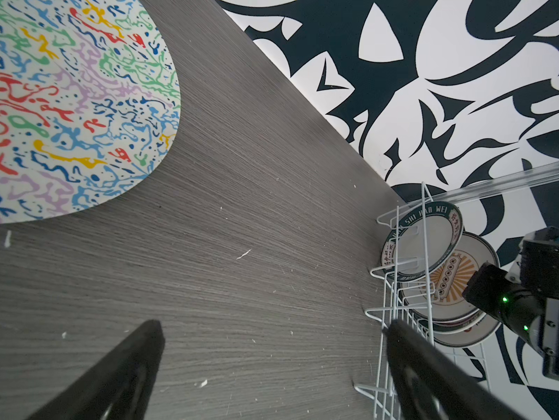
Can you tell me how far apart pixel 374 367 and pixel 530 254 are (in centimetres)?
27.4

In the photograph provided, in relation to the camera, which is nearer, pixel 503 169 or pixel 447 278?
pixel 447 278

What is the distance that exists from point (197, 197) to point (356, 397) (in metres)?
0.36

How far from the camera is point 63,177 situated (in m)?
0.17

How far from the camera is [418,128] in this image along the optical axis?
58.5cm

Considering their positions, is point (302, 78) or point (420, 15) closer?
point (420, 15)

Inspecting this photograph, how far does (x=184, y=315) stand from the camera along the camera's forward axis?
211mm

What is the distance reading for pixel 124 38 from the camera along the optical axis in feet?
0.72

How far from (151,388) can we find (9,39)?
24.1 cm

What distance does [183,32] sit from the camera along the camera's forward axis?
0.929 feet

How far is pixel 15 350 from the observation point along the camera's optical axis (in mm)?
137

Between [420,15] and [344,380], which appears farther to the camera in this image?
[420,15]

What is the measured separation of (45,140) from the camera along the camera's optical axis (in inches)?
6.40

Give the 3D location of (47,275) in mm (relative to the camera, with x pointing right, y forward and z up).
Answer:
(-155, 153, -41)

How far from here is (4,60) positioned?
0.505 ft

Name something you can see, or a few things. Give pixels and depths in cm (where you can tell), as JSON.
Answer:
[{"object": "sunburst plate", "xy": [450, 284], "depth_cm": 49.9}, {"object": "dark lettered plate", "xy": [421, 240]}]

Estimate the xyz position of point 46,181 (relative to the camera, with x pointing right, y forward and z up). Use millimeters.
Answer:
(-163, 157, 19)

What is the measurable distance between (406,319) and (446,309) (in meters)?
0.09
